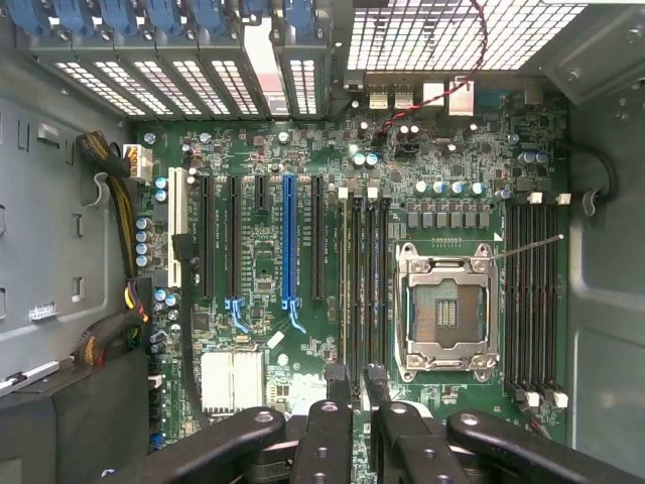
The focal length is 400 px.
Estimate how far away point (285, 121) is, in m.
0.30
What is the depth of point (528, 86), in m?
0.27
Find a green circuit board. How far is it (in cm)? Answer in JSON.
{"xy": [450, 151], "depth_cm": 29.1}
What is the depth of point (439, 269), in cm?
29.2
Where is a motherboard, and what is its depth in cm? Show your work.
Pixel: (353, 242)
Endpoints: (154, 310), (565, 274)
Apparent size = sqrt((565 - 154)**2 + (310 - 274)**2) = 413 px
Real size ~ 30.6 cm
Distance from the camera = focal length * real size / apparent size = 400 * 30.6 / 413 = 29.6 cm
